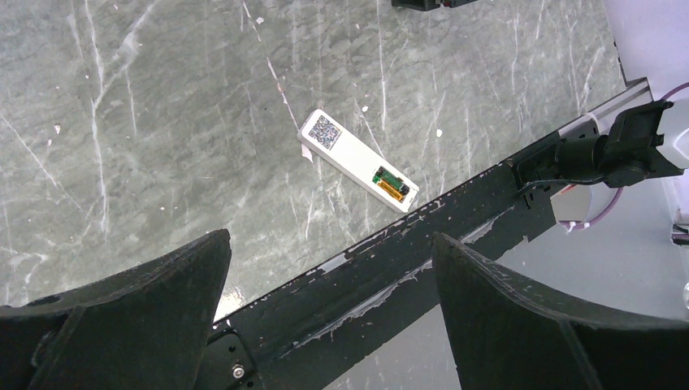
Query: how much farther is the point at (x=449, y=102) compared to the point at (x=360, y=316)
No need to be exact.
Result: 0.06 m
Query: how much farther is the point at (x=327, y=171) compared to the point at (x=527, y=322)
No need to be exact.
Result: 0.31 m
Query: how much farther is the point at (x=435, y=333) compared to the point at (x=260, y=124)
No need to be exact.
Result: 0.08 m
Query: what depth is the point at (x=36, y=127) at
No need to be exact.
Result: 0.28 m
Query: Q: distance between the point at (x=449, y=102) and the point at (x=36, y=127)? No need to be exact.
Result: 0.42 m
